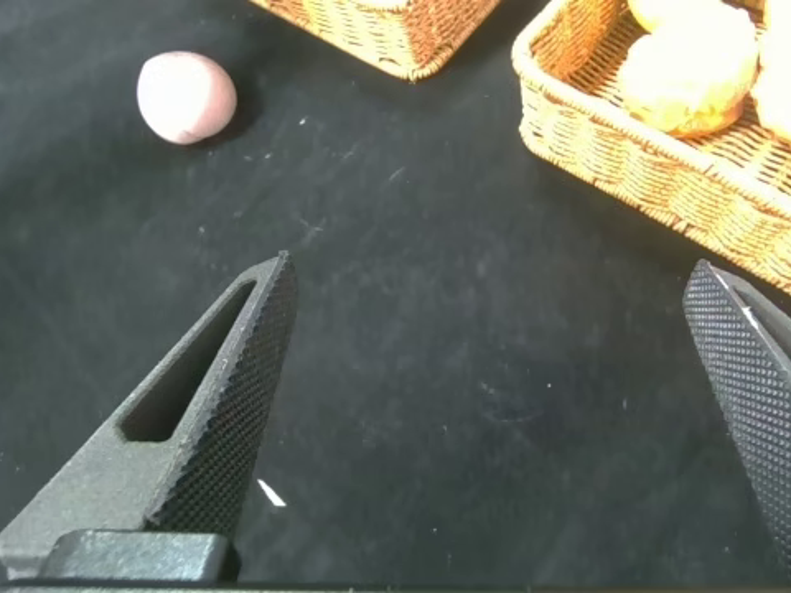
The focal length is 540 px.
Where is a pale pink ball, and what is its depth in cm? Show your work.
Location: (185, 89)
Endpoints: (143, 116), (226, 75)
Apparent size = √((226 - 143)² + (116 - 75)²) = 93 px
True size ≈ 6.8 cm
Distance from the camera = focal length · true size / apparent size = 540 · 6.8 / 93 = 39.5 cm
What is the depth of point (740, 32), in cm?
29.5
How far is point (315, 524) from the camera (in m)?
0.286
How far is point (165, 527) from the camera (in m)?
0.072
